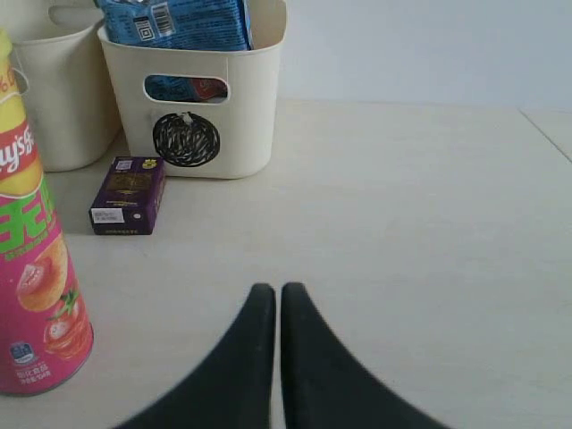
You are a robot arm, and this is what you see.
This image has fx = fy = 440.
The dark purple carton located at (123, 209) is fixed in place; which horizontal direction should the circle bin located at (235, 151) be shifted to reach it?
left

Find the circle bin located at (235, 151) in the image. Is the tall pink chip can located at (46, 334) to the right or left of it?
left

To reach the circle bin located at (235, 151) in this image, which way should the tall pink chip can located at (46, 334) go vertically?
up

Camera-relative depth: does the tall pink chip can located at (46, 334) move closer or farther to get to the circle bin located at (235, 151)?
farther

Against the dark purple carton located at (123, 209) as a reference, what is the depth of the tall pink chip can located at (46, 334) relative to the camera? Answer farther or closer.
closer

